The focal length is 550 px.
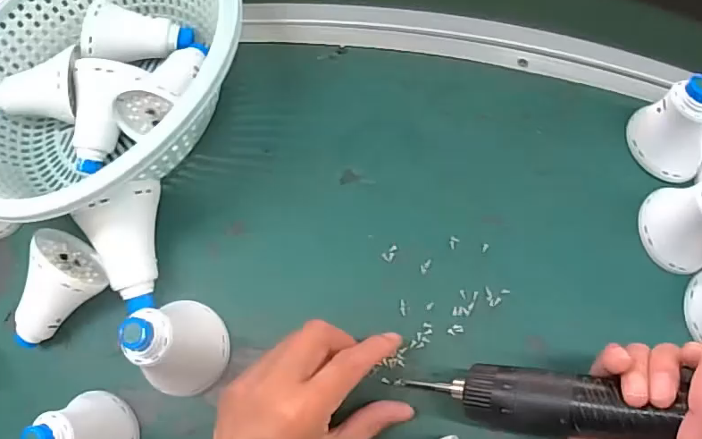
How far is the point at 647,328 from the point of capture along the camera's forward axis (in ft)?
1.124

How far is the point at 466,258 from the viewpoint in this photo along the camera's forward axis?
0.366m

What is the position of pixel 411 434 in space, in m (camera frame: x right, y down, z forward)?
(0.040, 0.135, 0.329)

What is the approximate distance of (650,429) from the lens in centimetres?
23.4

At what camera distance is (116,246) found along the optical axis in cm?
34.2

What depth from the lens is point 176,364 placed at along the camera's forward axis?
343mm

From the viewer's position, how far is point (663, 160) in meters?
0.364

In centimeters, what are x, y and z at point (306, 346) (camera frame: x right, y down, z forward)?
(-2.4, 6.9, 29.3)

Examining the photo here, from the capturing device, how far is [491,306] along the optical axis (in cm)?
35.2

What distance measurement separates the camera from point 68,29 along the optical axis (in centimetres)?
42.5

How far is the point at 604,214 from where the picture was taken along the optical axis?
1.223 feet
